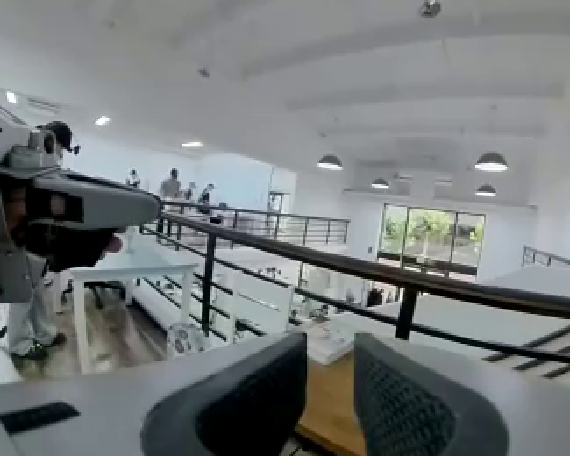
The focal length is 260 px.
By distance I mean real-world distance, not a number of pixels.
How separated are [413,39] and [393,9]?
0.55 m

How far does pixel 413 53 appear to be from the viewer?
3253 mm

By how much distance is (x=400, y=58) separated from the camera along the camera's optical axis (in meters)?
3.48

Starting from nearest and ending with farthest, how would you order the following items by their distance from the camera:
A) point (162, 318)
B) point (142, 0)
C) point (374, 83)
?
point (162, 318) < point (142, 0) < point (374, 83)

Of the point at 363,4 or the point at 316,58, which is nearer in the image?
the point at 363,4

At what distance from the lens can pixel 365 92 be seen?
4.87 meters

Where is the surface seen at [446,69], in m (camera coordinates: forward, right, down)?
(3.378, 2.576, -2.589)

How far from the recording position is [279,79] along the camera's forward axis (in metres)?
5.14

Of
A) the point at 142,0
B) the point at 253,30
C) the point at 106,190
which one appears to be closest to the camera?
the point at 106,190

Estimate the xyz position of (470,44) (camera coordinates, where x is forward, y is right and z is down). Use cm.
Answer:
(259.7, 249.1, -251.7)

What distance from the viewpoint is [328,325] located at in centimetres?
103.7

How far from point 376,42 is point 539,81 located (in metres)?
2.80

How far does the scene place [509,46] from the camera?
230.3cm

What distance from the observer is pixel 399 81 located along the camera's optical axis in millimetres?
4209

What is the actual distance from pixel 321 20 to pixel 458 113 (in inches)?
136.71

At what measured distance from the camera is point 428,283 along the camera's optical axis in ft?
3.22

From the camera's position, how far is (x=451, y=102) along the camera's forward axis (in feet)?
13.69

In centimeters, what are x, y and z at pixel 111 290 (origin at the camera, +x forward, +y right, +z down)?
(300.7, -212.3, 77.3)

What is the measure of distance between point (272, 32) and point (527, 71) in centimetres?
405.2

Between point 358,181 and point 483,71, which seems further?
point 358,181

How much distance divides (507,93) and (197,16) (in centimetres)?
517.9

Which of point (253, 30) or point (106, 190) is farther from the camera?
point (253, 30)

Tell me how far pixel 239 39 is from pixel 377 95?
286.0 cm
